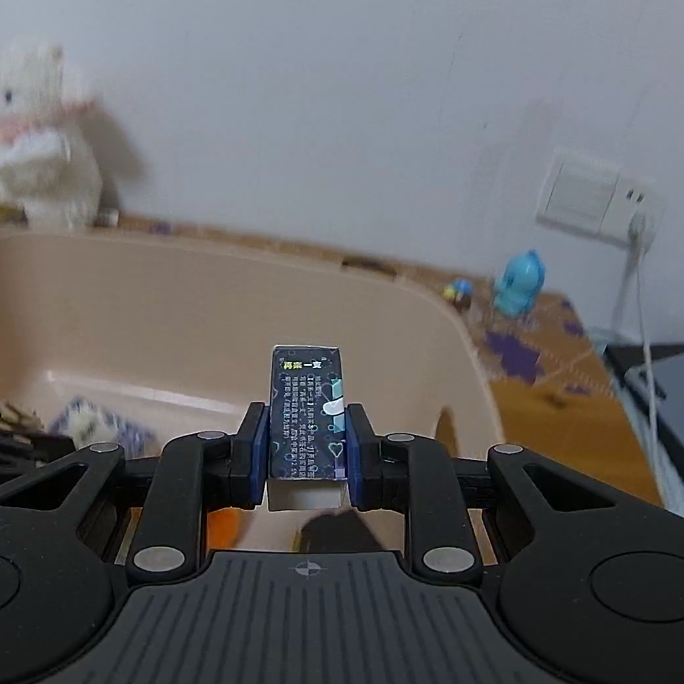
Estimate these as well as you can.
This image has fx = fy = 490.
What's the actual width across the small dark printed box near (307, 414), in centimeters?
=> Around 2.0 cm across.
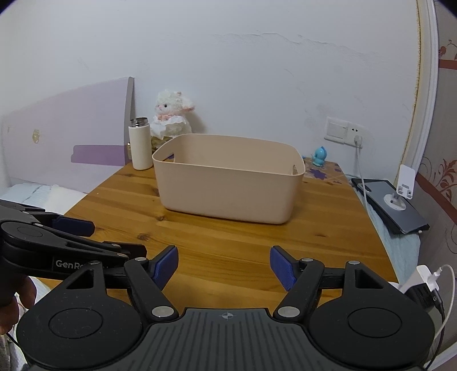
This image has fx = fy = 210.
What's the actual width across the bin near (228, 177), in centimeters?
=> Around 26.8 cm across.
